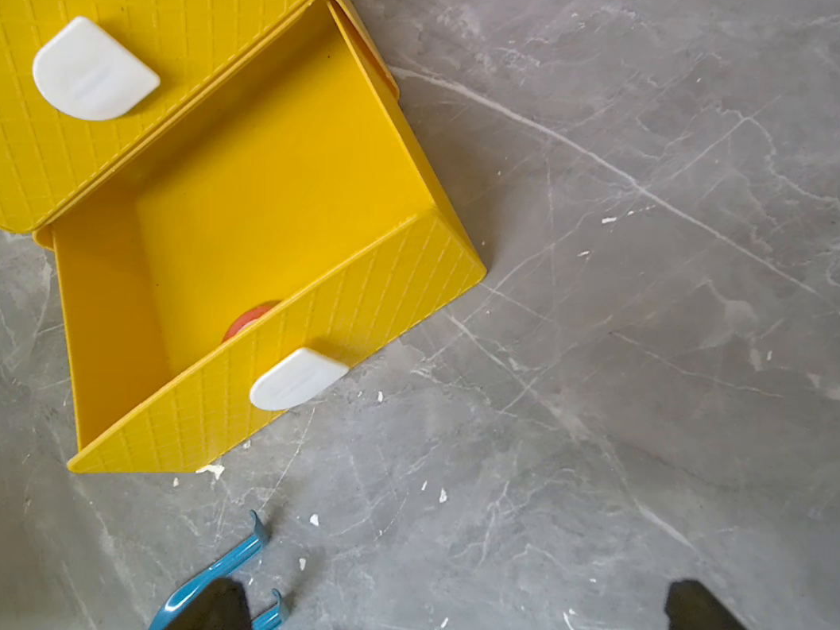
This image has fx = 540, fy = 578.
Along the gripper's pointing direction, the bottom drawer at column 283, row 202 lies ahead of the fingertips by 23.5 centimetres.
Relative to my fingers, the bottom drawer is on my left.
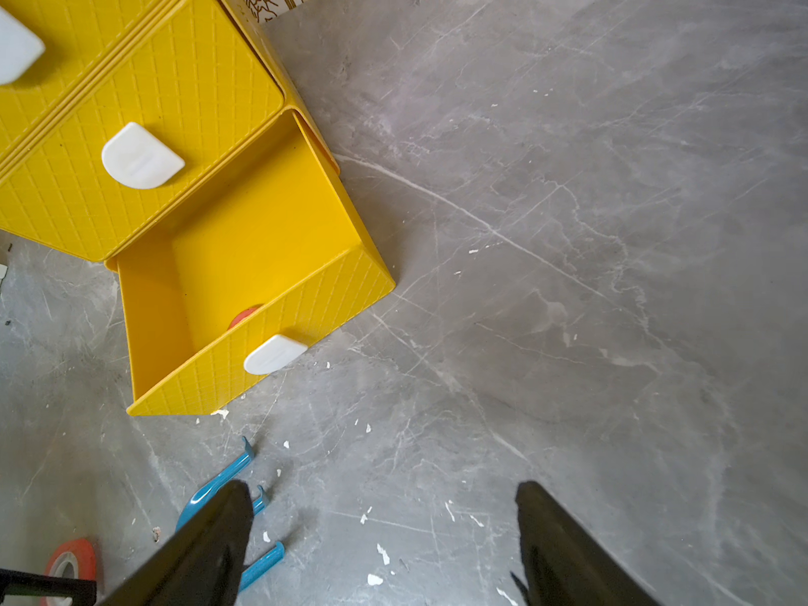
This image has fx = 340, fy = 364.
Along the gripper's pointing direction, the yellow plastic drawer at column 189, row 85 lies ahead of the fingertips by 16.6 centimetres.
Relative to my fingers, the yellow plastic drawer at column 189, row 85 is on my left.
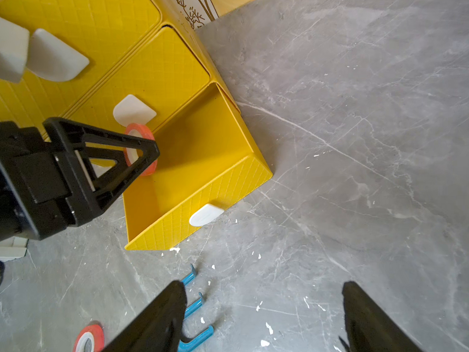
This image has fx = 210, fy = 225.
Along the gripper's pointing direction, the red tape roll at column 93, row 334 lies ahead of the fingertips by 10.4 centimetres.
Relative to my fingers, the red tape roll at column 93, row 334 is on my left.
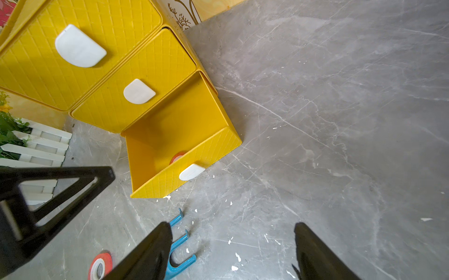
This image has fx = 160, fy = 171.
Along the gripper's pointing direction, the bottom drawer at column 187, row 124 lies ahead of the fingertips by 24.4 centimetres.
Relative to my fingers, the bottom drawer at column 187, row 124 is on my left.
